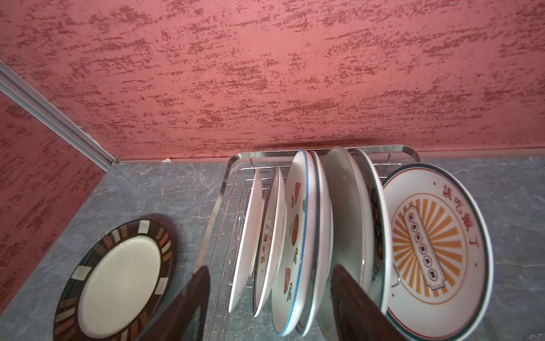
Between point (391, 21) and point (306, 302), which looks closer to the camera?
point (306, 302)

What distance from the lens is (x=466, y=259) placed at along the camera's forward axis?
182 mm

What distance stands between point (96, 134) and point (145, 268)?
1.413ft

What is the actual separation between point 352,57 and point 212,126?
31.8 cm

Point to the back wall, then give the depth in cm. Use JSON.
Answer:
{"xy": [264, 88], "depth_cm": 36.6}

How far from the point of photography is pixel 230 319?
313 millimetres

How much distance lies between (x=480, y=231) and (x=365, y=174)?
0.094 metres

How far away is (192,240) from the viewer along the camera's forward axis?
15.74 inches

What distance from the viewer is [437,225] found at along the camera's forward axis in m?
0.217

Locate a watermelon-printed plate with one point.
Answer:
[293,238]

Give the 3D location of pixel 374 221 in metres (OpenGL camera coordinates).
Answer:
(0.083, -0.039, -0.162)

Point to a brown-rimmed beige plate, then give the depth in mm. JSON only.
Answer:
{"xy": [120, 281], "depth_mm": 364}

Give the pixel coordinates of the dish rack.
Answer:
(264, 155)

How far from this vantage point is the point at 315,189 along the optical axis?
0.596ft

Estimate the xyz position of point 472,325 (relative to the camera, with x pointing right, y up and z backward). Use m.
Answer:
(0.157, -0.114, -0.159)

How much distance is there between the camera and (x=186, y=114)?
0.446 metres

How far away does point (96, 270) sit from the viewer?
0.383 meters

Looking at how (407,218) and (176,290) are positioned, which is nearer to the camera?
(407,218)

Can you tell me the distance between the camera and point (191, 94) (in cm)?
39.9

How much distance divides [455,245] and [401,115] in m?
0.254

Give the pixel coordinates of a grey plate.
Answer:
[345, 223]

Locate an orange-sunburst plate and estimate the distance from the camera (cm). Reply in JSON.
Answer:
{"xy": [429, 253], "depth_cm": 22.0}

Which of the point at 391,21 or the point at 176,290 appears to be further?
the point at 176,290
